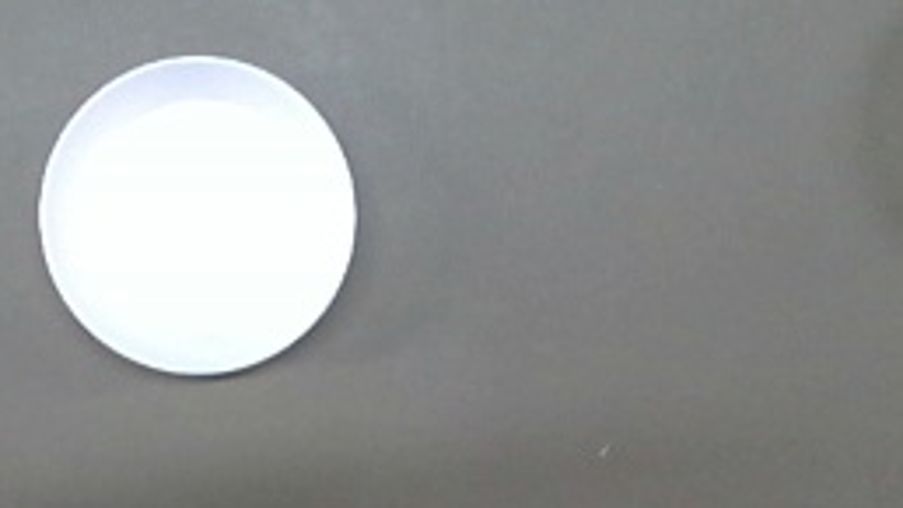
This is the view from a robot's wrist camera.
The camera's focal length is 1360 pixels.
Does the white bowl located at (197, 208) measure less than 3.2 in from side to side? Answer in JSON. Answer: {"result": false}
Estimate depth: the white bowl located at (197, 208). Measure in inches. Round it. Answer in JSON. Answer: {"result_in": 22}
